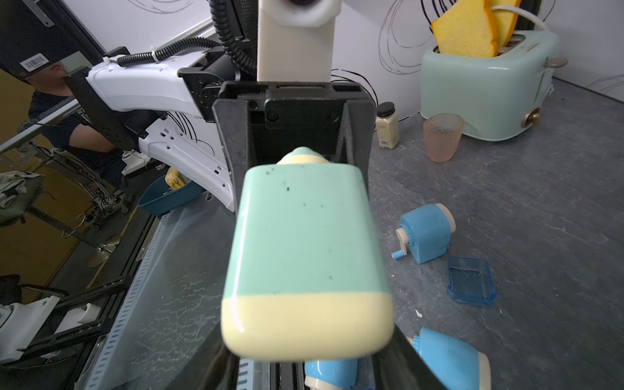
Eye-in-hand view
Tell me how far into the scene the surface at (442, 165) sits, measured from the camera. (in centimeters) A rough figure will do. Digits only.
49
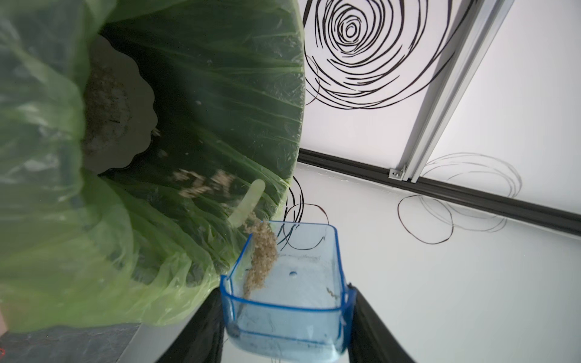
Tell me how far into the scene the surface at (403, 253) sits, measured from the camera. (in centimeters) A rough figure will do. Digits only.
44
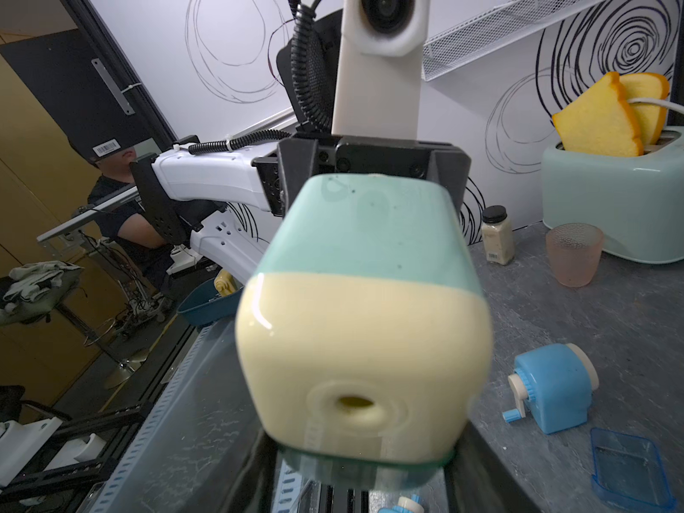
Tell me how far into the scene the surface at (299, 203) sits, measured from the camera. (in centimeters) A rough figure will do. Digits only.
8
